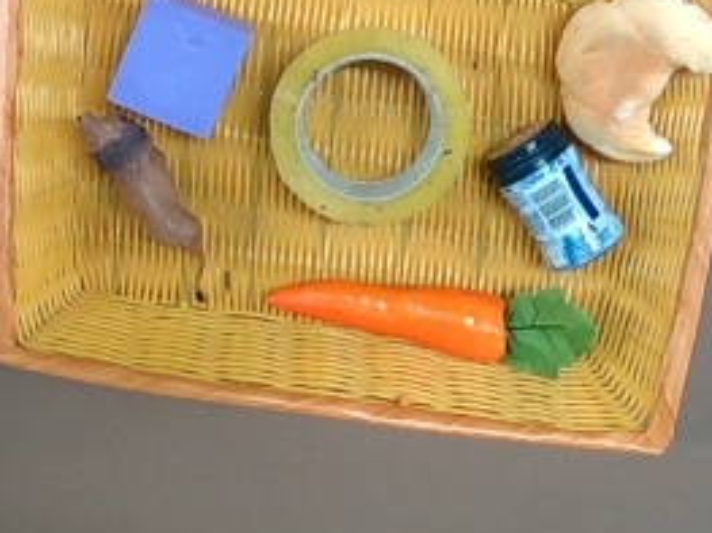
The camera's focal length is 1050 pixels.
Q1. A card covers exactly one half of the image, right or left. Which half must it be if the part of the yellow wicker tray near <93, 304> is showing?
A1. Right.

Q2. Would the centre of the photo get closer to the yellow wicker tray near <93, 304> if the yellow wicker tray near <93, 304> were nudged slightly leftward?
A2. No.

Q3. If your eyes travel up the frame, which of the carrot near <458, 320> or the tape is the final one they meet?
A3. The tape.

